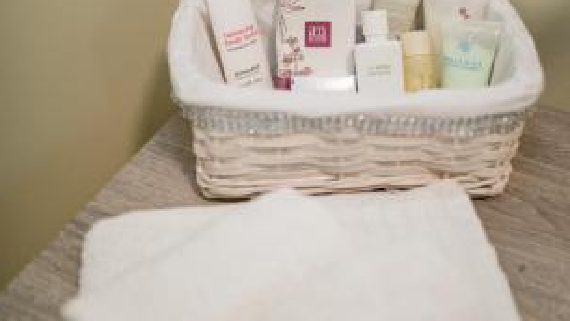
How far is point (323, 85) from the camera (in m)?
0.613
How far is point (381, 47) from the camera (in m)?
0.579
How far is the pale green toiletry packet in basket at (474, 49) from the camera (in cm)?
56.1
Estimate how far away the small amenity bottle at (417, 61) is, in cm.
58.9
